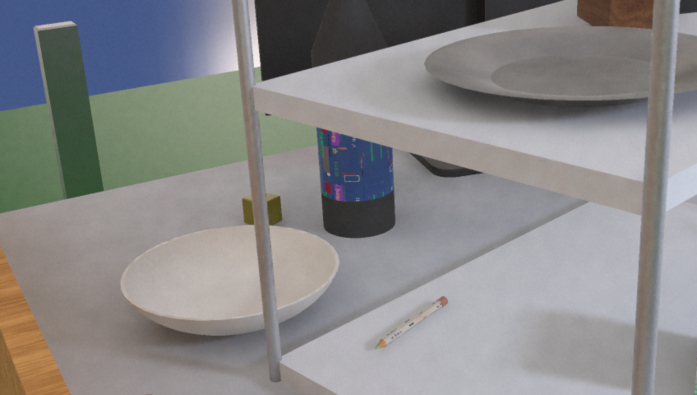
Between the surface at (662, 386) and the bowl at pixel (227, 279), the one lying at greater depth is the bowl at pixel (227, 279).
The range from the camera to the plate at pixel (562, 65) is 63.8 centimetres.
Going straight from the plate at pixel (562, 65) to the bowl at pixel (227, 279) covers 39.8 centimetres.
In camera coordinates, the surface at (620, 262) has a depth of 85.2 centimetres.
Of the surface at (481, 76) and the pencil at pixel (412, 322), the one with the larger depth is the pencil at pixel (412, 322).
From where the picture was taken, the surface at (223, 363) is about 76.3 centimetres away.
